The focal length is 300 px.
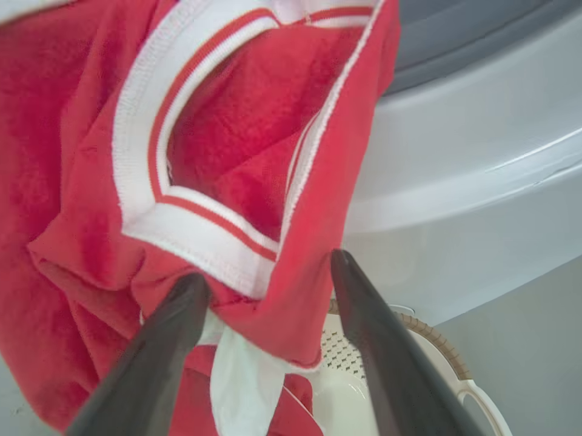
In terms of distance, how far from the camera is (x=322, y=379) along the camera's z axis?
35.4cm

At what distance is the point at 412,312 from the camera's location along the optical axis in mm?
333

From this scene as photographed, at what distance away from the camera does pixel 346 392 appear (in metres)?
0.350

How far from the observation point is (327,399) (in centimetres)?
34.1

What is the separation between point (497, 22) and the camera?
0.415 ft

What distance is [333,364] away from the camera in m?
0.363

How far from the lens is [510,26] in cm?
12.4

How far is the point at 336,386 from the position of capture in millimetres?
350
